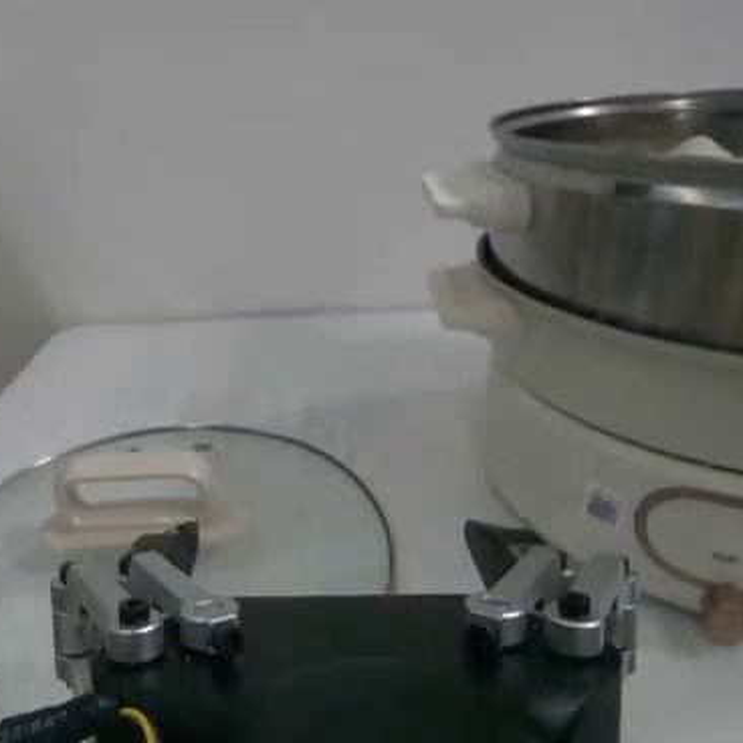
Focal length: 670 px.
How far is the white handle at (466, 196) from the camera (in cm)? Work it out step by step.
True span ≈ 5.1 cm
Edge pixels: (427, 196), (529, 196)
Span in pixels = 529 − 427 = 102 px
Distance from the camera = focal length × true span / span in pixels = 670 × 5.1 / 102 = 33.5 cm
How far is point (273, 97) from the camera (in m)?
0.627
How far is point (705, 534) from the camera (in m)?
0.295
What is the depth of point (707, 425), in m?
0.277
